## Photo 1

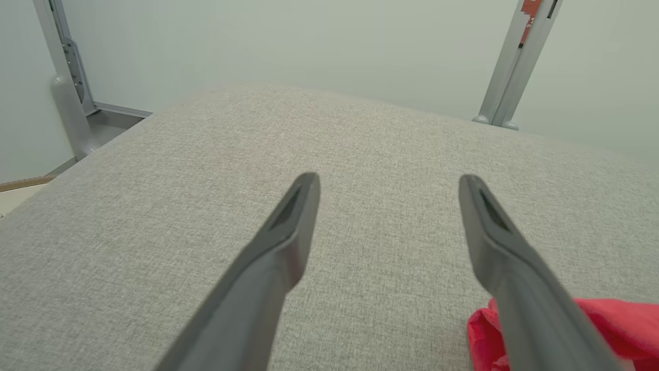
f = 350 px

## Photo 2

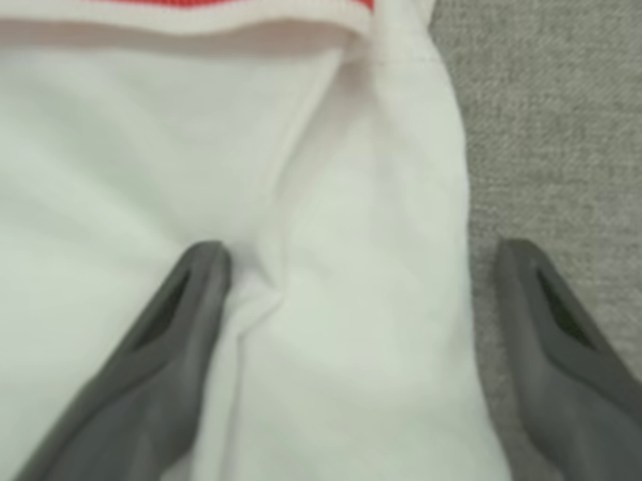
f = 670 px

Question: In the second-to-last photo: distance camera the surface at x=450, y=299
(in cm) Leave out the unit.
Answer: 21.1

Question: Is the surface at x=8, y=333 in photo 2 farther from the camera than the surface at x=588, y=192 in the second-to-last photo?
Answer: no

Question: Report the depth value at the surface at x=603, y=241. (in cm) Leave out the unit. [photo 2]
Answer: 9.8

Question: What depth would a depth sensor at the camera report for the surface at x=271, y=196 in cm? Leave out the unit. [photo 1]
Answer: 27.6

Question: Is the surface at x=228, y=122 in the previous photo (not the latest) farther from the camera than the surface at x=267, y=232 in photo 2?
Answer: yes

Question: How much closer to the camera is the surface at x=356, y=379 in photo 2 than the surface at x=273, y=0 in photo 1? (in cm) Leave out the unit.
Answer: 61.3

